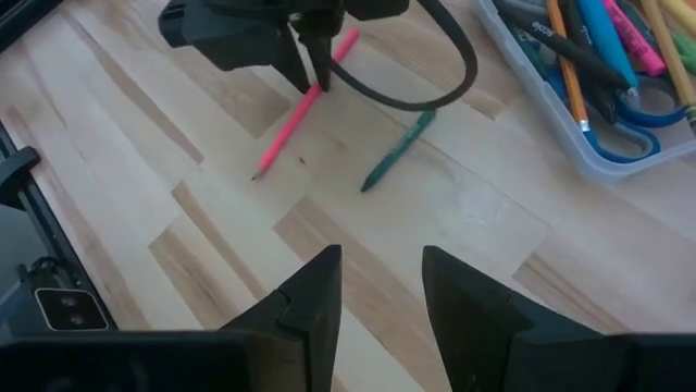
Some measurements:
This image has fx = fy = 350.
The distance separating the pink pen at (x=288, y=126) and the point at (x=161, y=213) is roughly 13.6 centimeters.
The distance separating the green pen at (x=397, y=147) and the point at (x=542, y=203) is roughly 11.1 centimeters.
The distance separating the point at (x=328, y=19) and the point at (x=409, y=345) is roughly 23.1 centimeters.
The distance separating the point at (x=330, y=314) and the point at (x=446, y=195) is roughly 19.6 centimeters.
